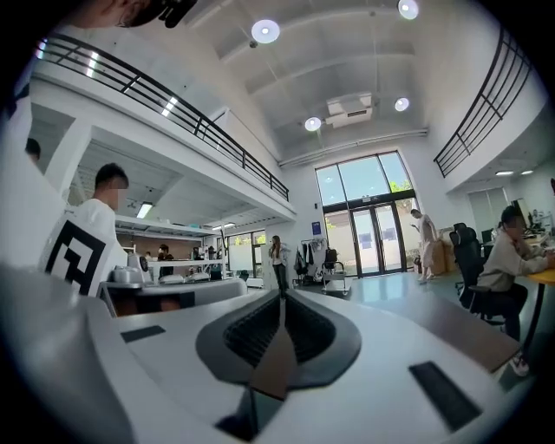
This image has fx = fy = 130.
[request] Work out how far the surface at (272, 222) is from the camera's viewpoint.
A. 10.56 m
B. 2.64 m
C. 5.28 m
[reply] C. 5.28 m
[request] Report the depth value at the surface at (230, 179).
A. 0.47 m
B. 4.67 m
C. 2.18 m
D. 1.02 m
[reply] C. 2.18 m
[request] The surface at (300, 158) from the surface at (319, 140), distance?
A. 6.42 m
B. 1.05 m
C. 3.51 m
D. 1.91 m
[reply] B. 1.05 m
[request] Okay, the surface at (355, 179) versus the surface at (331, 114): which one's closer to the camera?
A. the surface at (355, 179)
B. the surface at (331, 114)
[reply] B. the surface at (331, 114)
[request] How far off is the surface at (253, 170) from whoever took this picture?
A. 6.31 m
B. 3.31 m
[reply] B. 3.31 m
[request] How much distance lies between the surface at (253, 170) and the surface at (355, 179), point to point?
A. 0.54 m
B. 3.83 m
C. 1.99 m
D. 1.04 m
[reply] B. 3.83 m
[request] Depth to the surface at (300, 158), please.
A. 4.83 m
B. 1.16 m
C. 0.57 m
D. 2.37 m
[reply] A. 4.83 m
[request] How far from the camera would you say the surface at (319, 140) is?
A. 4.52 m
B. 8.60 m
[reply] A. 4.52 m
